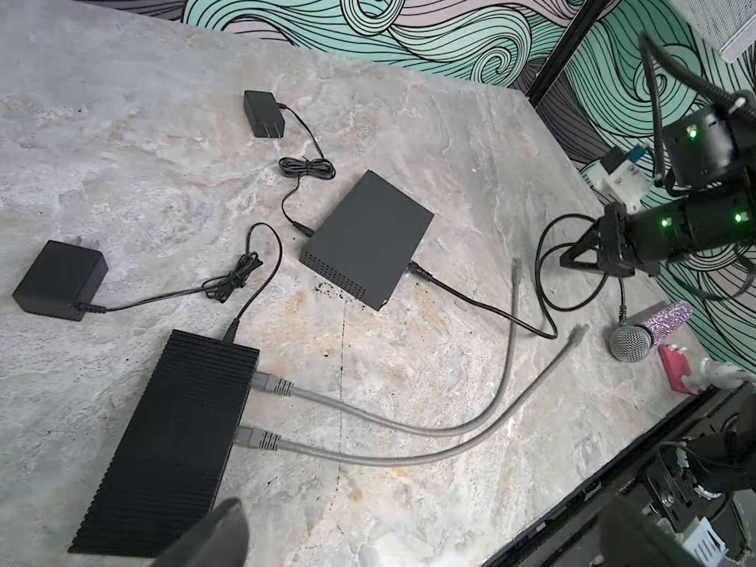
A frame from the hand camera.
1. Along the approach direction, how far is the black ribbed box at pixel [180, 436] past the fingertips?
About 13.0 cm.
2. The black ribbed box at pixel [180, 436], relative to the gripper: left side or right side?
Left.
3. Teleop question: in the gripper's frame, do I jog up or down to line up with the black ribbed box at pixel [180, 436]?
Down.
